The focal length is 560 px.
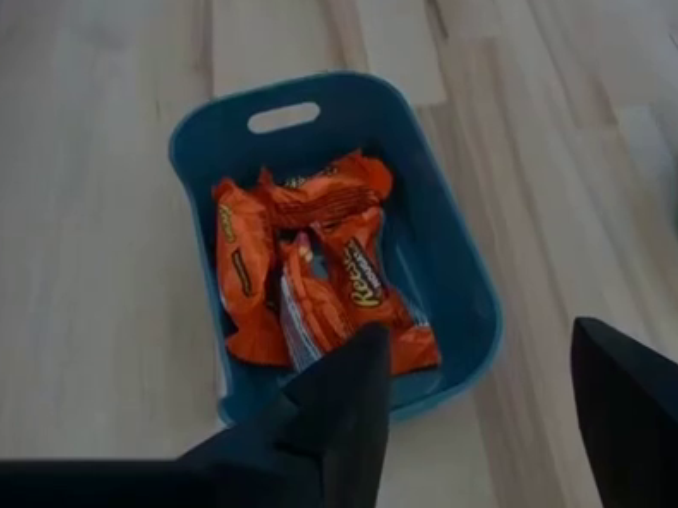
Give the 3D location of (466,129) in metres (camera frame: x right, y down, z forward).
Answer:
(0.072, -0.071, 0.311)

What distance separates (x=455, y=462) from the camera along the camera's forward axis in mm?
228

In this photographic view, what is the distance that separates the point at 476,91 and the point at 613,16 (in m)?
0.119

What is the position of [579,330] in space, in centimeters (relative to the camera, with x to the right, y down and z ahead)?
(4.3, 1.4, 9.6)

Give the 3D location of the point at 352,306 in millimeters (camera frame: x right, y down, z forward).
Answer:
(7, 22, 242)

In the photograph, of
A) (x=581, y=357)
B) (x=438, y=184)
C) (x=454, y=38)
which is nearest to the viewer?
(x=581, y=357)

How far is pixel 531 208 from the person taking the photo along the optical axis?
0.928 ft

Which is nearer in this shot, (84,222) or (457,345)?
(457,345)

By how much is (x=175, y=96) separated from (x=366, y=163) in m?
0.133

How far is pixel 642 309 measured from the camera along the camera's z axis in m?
0.251

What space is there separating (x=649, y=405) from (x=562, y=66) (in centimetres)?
31.1

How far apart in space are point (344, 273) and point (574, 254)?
0.117 m

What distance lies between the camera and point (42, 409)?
256mm

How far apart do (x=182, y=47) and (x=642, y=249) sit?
0.959ft

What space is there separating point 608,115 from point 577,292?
0.119 metres

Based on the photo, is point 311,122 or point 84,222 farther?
point 84,222

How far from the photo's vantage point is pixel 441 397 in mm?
187

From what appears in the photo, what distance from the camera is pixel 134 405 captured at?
0.253 m

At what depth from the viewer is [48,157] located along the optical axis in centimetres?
32.3

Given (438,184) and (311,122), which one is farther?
(311,122)

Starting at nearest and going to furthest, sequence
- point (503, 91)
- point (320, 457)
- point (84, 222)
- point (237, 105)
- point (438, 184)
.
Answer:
point (320, 457), point (438, 184), point (237, 105), point (84, 222), point (503, 91)

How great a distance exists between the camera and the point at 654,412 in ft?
0.216

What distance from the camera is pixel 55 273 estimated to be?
0.287 m
